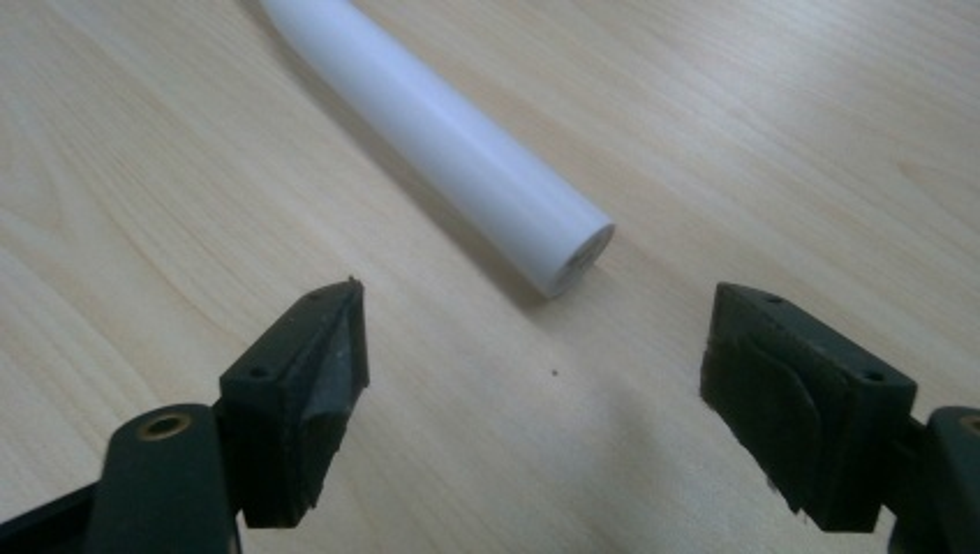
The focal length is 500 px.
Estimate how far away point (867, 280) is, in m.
0.151
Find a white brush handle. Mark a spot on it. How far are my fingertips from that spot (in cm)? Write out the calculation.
Where the fingertips would meet: at (528, 306), depth ≈ 11.2 cm
White brush handle: at (518, 201), depth ≈ 12.6 cm
Ahead = object depth - fingertip depth = 12.6 - 11.2 = 1.4 cm
Right of the fingertips ≈ -0.1 cm
Down from the fingertips ≈ -2.5 cm
Total distance = √(ahead² + right² + down²) = √(1.4² + (-0.1)² + (-2.5)²) = 2.9 cm
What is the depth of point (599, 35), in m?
0.195
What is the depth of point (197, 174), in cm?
15.5
